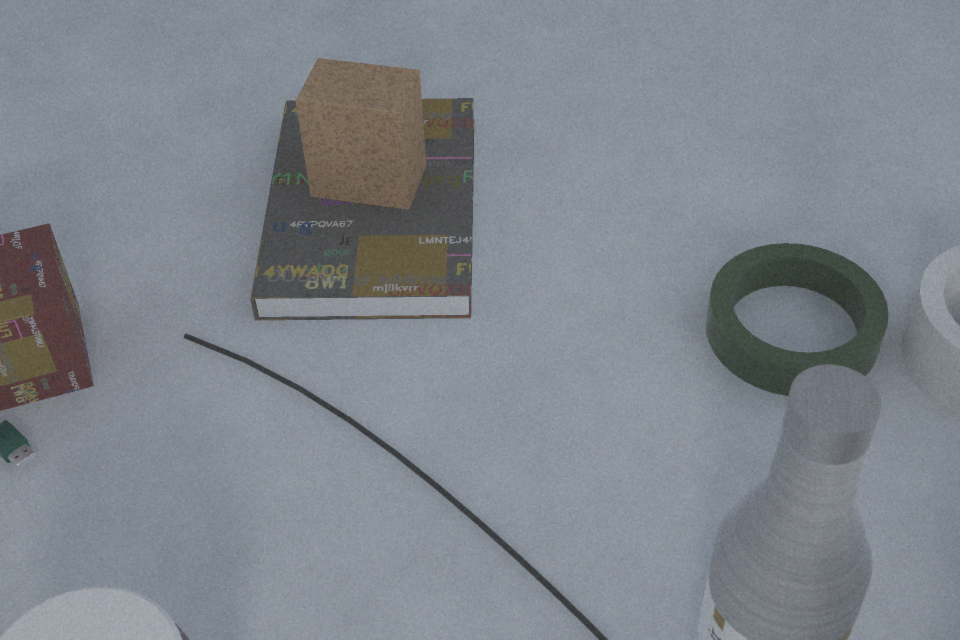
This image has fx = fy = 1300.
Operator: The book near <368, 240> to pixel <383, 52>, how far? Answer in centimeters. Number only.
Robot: 22.7
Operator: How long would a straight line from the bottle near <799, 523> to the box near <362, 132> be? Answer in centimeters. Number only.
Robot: 41.2
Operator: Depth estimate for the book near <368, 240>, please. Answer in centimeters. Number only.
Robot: 80.1
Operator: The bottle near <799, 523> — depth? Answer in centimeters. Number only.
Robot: 46.2
